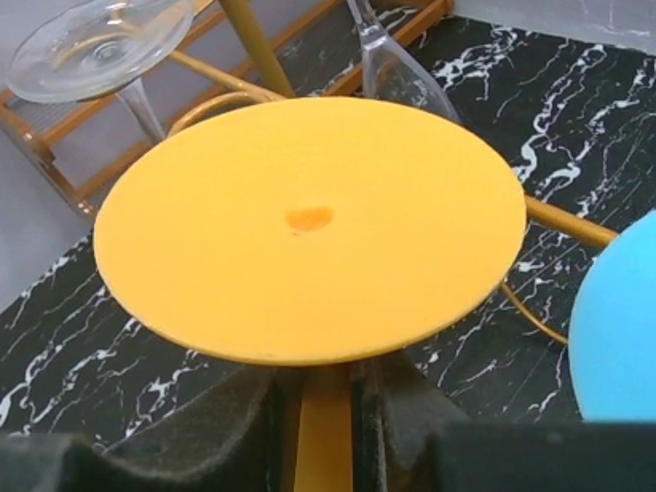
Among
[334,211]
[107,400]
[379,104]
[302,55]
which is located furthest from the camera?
[302,55]

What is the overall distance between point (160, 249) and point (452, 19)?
0.735 meters

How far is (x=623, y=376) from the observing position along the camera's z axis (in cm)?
9.4

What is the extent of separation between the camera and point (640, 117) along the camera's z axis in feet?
1.869

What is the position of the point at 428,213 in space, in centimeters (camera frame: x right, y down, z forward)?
(1.8, -0.6, 11.2)

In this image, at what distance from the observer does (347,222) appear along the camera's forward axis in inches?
4.41

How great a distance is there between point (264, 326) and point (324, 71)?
720mm

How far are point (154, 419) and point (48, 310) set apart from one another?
8.27 inches

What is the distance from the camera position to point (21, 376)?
0.622m

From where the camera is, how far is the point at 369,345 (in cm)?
9.1

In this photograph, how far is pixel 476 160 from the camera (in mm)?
123

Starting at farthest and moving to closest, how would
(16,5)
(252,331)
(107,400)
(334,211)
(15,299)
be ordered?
(15,299) > (16,5) > (107,400) > (334,211) > (252,331)

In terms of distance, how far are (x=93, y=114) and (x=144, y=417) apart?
314mm

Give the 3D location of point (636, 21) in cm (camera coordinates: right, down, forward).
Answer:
(31.6, -23.0, 62.8)

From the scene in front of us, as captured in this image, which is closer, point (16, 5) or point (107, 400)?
point (107, 400)

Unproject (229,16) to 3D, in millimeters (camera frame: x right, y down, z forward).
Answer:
(-39, -92, 256)

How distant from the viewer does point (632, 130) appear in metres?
0.564

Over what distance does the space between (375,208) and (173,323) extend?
42mm

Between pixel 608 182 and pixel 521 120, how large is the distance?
0.395 feet

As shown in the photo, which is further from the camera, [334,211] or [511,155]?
[511,155]

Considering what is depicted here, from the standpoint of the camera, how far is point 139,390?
563 mm

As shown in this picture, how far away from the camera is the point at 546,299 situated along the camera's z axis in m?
0.485
